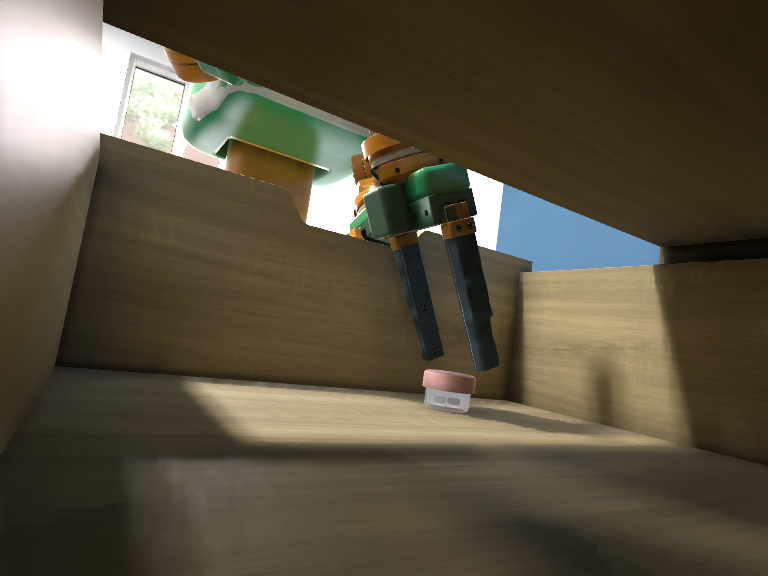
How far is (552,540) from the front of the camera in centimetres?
12.7

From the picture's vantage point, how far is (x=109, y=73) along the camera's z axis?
3772 millimetres

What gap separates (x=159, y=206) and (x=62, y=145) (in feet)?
0.736

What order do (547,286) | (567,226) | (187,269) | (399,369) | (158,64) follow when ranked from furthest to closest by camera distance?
(158,64) > (567,226) > (547,286) > (399,369) > (187,269)

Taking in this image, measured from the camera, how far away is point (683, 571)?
0.389ft

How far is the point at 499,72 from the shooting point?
194 millimetres

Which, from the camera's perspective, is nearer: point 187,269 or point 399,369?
point 187,269

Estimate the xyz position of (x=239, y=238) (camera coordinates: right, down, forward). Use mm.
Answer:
(-112, -38, 366)

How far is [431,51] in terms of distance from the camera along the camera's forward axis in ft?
0.612

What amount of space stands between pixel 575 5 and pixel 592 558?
0.162 metres

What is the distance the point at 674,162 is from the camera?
25.2 cm

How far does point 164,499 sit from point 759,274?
392 mm

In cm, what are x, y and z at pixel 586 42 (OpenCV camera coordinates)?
(7.2, -8.8, 16.9)

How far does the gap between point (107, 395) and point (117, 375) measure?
0.075 metres

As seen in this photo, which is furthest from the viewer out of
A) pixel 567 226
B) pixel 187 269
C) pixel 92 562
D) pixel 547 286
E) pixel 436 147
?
pixel 567 226

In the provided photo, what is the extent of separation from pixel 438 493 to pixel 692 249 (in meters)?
0.355

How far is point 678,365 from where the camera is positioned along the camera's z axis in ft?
1.211

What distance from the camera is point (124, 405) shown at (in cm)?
21.7

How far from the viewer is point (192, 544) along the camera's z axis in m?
0.096

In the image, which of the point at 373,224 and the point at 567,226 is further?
the point at 567,226

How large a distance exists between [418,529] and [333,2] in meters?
0.171

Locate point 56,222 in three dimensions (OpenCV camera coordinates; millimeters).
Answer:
(-103, -21, 149)

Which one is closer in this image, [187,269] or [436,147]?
[436,147]
